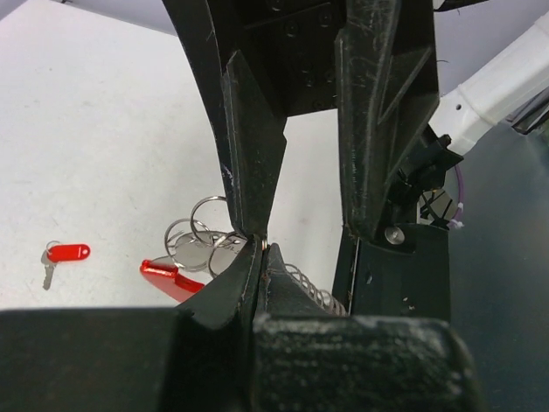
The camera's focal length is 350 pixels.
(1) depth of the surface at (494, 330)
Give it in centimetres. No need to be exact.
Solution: Close to 46 centimetres.
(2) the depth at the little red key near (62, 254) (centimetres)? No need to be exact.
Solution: The depth is 43 centimetres.
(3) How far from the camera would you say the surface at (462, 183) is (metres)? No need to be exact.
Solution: I'd say 0.59 metres.
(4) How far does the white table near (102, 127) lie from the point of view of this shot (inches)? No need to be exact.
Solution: Estimated at 21 inches.
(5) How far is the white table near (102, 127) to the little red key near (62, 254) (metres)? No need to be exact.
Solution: Looks like 0.22 metres.
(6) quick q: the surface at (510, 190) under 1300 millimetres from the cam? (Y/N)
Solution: Y.
